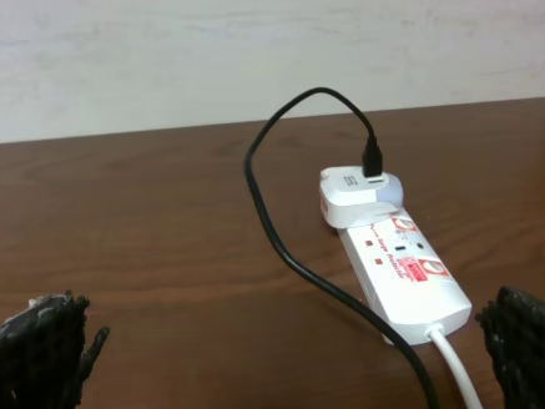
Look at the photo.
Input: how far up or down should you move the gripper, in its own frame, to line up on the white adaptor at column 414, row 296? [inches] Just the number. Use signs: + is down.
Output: +4.6
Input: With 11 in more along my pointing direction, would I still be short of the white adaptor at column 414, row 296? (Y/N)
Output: N.
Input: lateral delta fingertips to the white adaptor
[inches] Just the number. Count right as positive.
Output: +3.7
